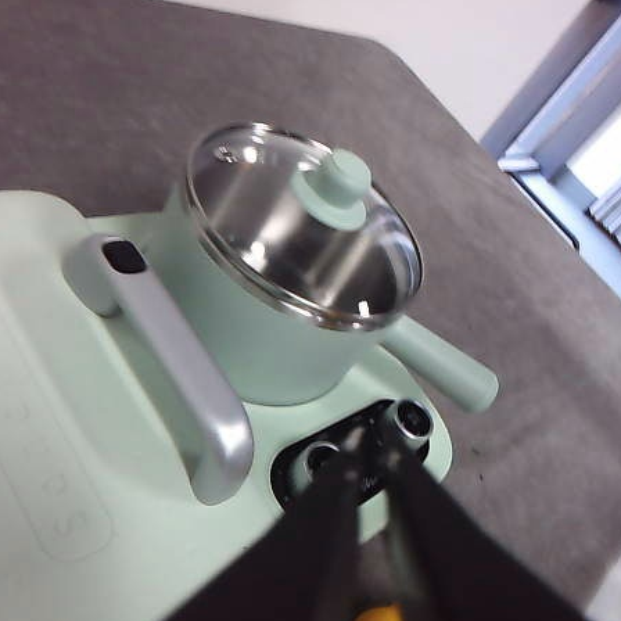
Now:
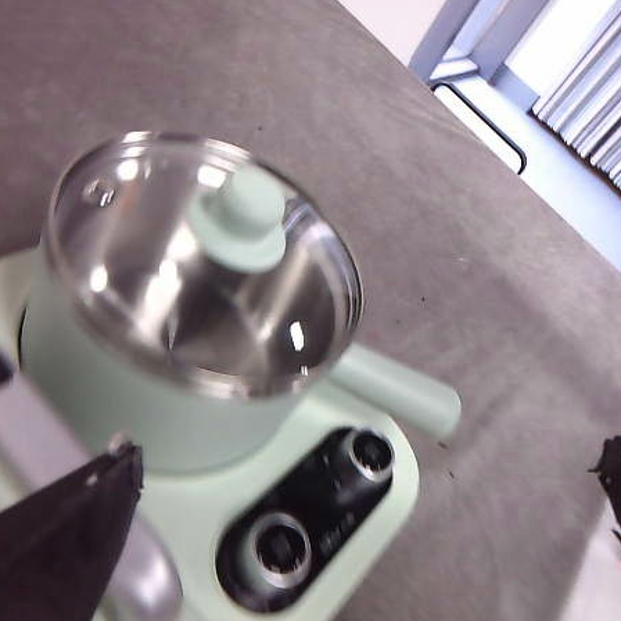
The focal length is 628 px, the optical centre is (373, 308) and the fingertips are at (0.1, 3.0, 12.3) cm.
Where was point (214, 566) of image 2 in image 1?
[269, 473]
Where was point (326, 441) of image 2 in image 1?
[373, 406]
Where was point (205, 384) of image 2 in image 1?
[292, 305]
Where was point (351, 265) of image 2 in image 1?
[415, 251]
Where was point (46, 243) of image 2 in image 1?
[183, 185]
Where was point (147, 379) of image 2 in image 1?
[248, 295]
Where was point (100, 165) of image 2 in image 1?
[229, 140]
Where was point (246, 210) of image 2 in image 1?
[342, 177]
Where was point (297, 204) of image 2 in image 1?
[377, 197]
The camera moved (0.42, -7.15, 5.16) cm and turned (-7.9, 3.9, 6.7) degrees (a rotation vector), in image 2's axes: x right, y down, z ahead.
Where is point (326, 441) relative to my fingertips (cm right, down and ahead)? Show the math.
In image 1: (373, 406)
Lens distortion: small
Without the rotation = (373, 406) rotated by (7.9, -3.9, -6.7) degrees = (337, 321)
Disparity in y = 321 − 441 = -120 px
Pixels from centre = 321 − 308 = 13 px
Depth = (focal length × move down − pixels from centre × move ahead) ÷ disparity = (628 × (-7.15) − 13 × 5.16) ÷ (-120) = (-4490.2 − 67.08) ÷ (-120) = -4557.28 ÷ (-120) = 38.0 cm
Right of the camera = (x − centre x) × depth ÷ focal length = (326 − 373) × 38.0 ÷ 628 = -2.8 cm
Down from the camera = (y − centre y) × depth ÷ focal length = (441 − 308) × 38.0 ÷ 628 = 8.0 cm
Offset = (right, down, depth) − fingertips = (-2.8, 8.0, 38.0) − (0.1, 3.0, 12.3) = (-2.9, 5.0, 25.7) cm
Between the fingers? no
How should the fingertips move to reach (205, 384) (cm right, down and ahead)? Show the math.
In image 1: (292, 305)
Lens distortion: small
Without the rotation = (292, 305) rotated by (7.9, -3.9, -6.7) degrees = (242, 230)
Disparity in y = 230 − 384 = -154 px
Pixels from centre = 230 − 308 = -78 px
Depth = (focal length × move down − pixels from centre × move ahead) ÷ disparity = (628 × (-7.15) − (-78) × 5.16) ÷ (-154) = (-4490.2 − (-402.48)) ÷ (-154) = -4087.72 ÷ (-154) = 26.5 cm
Right of the camera = (x − centre x) × depth ÷ focal length = (205 − 373) × 26.5 ÷ 628 = -7.1 cm
Down from the camera = (y − centre y) × depth ÷ focal length = (384 − 308) × 26.5 ÷ 628 = 3.2 cm
Offset = (right, down, depth) − fingertips = (-7.1, 3.2, 26.5) − (0.1, 3.0, 12.3) = (-7.2, 0.2, 14.2) cm
Between the fingers? no
